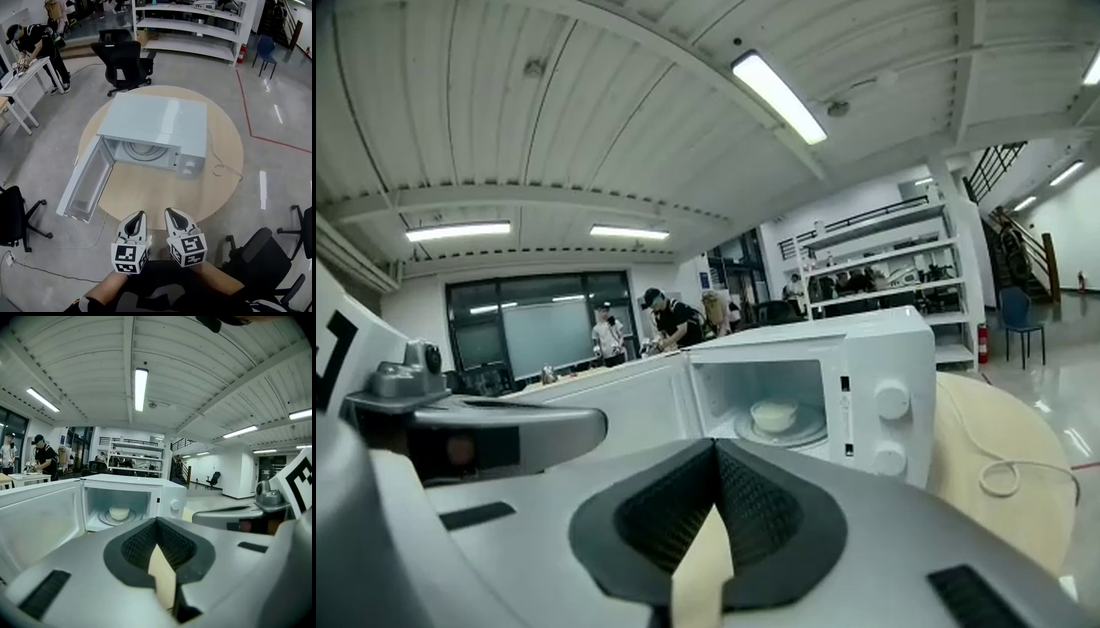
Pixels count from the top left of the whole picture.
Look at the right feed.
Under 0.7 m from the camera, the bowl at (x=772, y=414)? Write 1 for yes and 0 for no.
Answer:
1
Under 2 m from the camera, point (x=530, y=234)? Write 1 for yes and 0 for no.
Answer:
0
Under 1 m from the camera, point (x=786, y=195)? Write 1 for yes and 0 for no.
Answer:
0
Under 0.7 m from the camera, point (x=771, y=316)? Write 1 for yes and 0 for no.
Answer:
0
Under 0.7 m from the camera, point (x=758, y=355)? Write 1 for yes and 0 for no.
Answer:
1
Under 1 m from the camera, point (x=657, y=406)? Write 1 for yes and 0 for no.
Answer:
1
